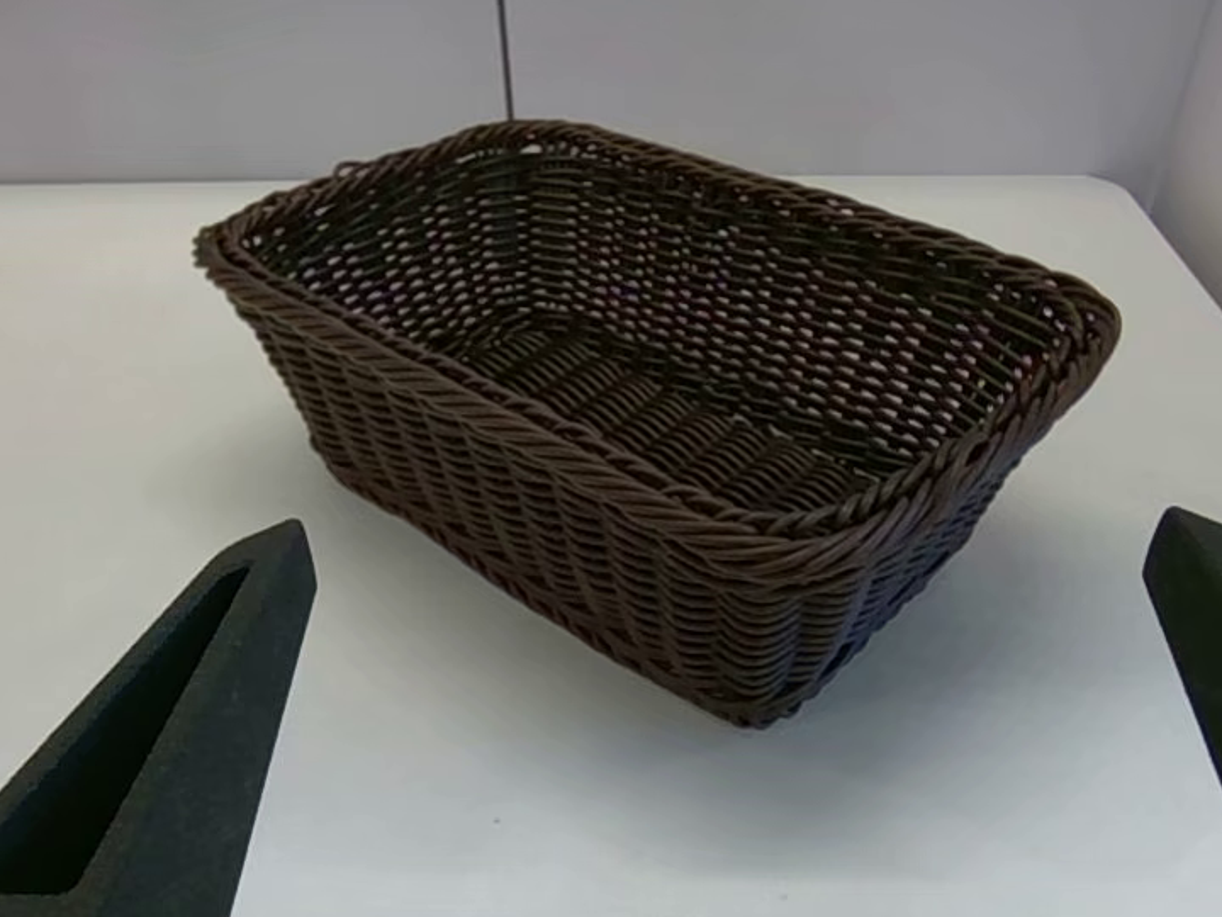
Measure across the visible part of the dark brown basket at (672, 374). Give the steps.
True span ~ 21.1 cm
Opposite edges: (478, 571), (734, 168)
Span in pixels = sqrt((734 - 478)**2 + (571 - 168)**2) = 477 px
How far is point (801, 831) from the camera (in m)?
0.364
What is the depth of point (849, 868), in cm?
35.3
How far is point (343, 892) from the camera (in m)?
0.349
